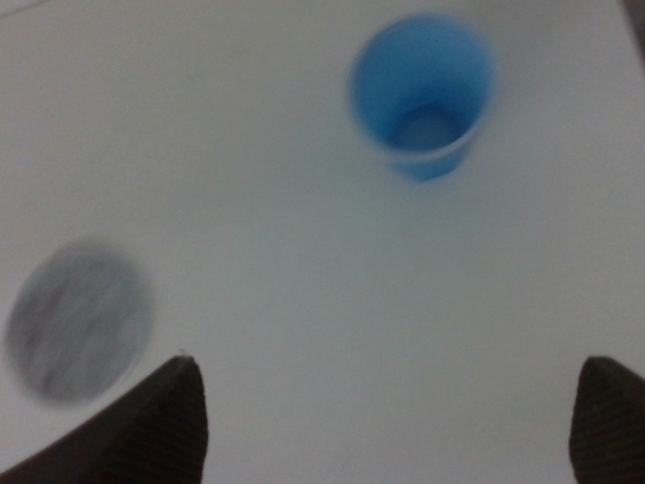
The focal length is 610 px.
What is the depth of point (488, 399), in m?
0.322
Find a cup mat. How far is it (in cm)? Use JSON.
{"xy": [75, 320], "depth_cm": 37.6}
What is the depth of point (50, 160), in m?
0.405
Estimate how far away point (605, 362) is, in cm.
11.3
